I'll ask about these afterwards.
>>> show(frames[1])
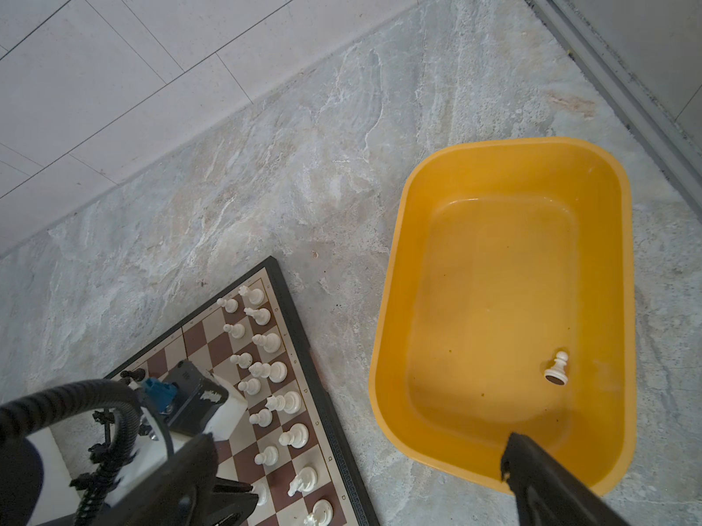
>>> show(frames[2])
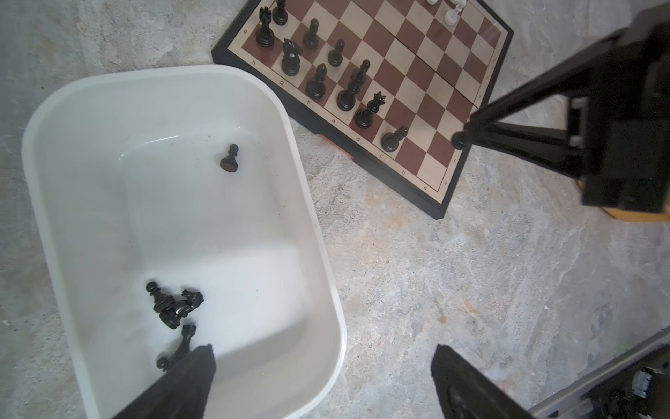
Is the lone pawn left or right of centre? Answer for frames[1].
right
